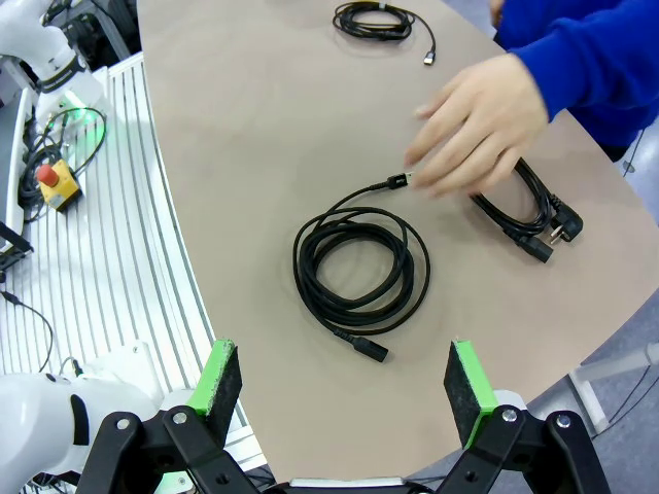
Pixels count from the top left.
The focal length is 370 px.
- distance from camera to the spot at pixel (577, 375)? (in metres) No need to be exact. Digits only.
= 1.07
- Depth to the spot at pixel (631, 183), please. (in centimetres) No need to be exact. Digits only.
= 143
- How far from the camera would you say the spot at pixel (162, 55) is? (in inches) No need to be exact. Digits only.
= 23
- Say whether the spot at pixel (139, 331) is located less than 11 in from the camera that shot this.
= Nope.
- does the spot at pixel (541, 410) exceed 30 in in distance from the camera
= Yep.
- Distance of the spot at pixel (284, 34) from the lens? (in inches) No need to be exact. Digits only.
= 23
